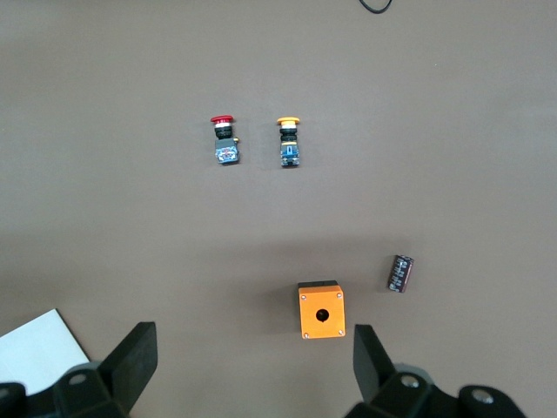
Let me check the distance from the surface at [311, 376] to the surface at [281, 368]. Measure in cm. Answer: 5.8 cm
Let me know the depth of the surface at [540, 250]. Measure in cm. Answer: 60.9 cm
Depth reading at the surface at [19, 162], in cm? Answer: 59.8 cm
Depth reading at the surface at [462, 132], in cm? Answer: 58.9 cm
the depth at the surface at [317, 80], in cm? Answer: 58.2 cm
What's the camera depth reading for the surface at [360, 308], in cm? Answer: 62.2 cm
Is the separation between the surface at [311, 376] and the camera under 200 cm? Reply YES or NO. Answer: YES
